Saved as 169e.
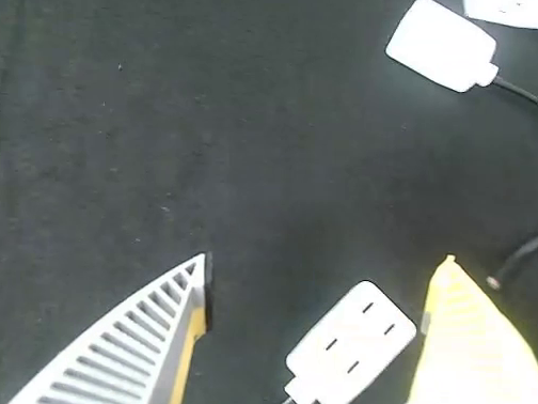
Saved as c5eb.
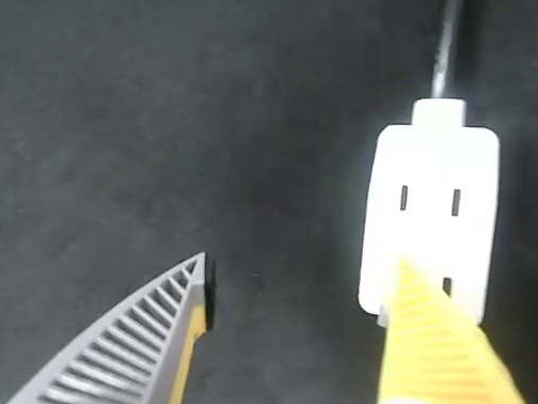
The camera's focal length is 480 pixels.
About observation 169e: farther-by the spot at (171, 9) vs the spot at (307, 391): 8.6 cm
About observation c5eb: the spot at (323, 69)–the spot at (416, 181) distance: 5.6 cm
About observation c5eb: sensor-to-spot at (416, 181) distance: 13.6 cm
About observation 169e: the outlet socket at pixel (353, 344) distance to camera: 23.1 cm
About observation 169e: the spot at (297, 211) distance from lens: 25.6 cm
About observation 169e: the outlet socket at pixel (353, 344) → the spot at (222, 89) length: 15.9 cm
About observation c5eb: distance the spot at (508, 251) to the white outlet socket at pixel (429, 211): 3.2 cm
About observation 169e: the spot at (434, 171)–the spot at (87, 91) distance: 20.1 cm
